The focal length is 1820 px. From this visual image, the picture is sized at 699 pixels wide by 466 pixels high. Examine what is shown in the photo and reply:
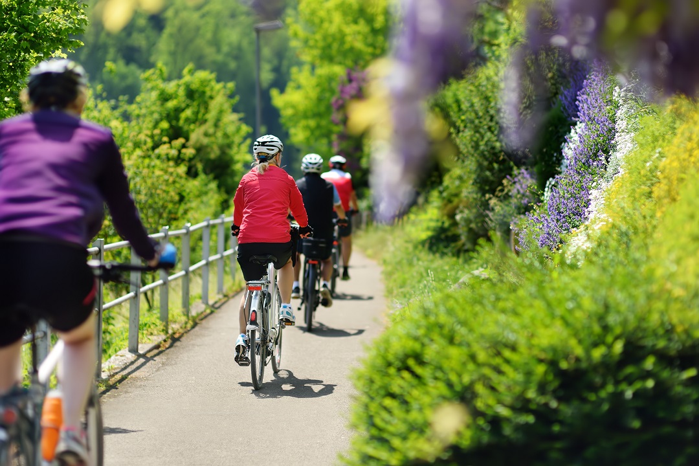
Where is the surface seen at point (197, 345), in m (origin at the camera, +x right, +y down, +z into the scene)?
(-1.65, 1.22, 19.75)

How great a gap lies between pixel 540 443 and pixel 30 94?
102 inches

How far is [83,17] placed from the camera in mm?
17437

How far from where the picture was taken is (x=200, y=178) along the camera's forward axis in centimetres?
4906

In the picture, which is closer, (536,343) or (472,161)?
(536,343)

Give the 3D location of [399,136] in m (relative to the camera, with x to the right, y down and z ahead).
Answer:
(0.19, -0.37, 6.92)

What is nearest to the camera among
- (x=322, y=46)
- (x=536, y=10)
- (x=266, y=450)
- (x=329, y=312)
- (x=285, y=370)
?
(x=536, y=10)

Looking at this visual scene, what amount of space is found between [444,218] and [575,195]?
55.8 ft

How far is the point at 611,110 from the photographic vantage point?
1766cm

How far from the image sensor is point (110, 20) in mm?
7359

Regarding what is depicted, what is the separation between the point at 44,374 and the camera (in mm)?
8070

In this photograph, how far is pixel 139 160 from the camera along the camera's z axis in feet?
109

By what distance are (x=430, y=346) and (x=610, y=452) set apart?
935mm

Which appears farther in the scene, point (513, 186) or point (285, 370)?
point (513, 186)

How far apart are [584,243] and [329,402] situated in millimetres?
2494

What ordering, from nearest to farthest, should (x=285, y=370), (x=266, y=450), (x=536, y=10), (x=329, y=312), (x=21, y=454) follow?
(x=21, y=454)
(x=536, y=10)
(x=266, y=450)
(x=285, y=370)
(x=329, y=312)

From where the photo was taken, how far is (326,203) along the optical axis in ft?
71.8

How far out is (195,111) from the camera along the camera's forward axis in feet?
189

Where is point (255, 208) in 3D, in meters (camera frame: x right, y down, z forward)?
(-0.81, -0.21, 15.64)

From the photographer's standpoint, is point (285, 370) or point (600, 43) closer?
point (600, 43)

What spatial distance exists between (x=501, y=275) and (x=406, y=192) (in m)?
4.88

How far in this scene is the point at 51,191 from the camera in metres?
7.11

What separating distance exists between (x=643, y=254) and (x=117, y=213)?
2473 millimetres
